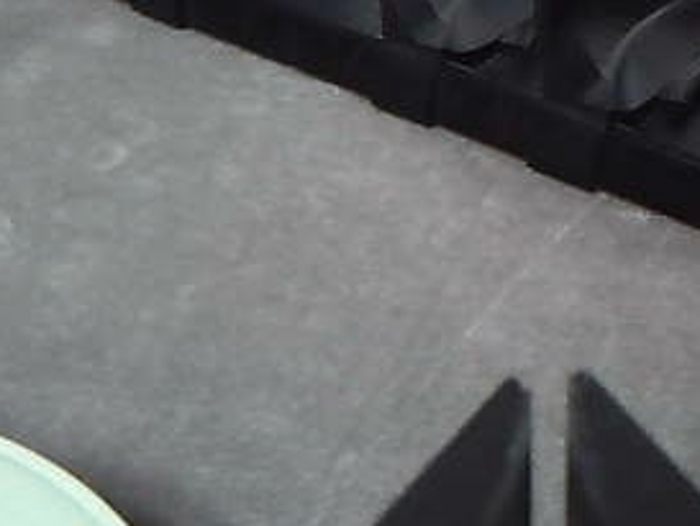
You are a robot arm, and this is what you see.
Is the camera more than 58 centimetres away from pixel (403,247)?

No.

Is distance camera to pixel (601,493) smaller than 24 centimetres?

Yes.

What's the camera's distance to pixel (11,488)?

24.7 centimetres.

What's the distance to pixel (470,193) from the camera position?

34.8 centimetres.

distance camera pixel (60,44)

42.2 centimetres.

